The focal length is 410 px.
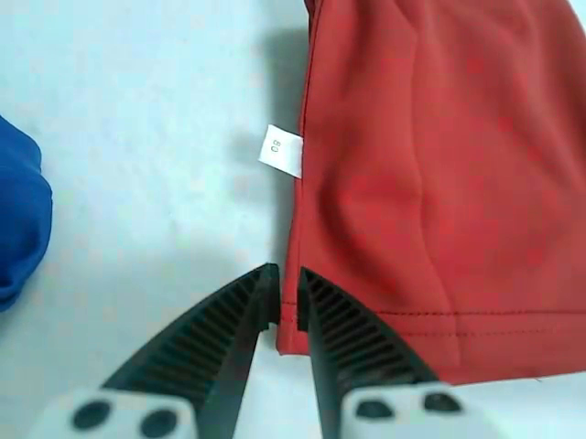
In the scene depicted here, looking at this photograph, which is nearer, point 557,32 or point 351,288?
point 351,288

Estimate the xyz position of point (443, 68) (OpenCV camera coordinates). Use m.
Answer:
(0.058, -0.062, 0.168)

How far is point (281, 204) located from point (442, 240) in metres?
0.064

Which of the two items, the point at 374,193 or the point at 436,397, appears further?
the point at 374,193

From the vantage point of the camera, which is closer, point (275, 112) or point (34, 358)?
point (34, 358)

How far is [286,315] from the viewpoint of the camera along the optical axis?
143 millimetres

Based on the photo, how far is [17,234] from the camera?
134 mm

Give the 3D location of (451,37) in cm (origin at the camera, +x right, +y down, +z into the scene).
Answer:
(6.2, -7.5, 17.1)

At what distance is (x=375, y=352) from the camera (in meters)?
0.093

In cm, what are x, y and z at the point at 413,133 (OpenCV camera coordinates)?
(4.3, -3.3, 15.7)

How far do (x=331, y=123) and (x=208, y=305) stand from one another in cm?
8.1

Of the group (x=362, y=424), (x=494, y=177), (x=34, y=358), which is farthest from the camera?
(x=494, y=177)

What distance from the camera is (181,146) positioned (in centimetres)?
16.4

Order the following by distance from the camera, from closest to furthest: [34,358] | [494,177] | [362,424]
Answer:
[362,424] < [34,358] < [494,177]

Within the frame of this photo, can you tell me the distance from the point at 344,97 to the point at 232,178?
53 mm

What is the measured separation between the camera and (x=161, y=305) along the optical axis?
0.484 ft

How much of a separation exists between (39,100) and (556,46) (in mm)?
218

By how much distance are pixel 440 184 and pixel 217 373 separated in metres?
0.114

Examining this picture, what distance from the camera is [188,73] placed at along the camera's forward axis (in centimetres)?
17.2

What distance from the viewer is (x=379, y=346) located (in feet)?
0.312

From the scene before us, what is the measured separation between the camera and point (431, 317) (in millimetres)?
143

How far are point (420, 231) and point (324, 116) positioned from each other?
56mm

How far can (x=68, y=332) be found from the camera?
141 millimetres
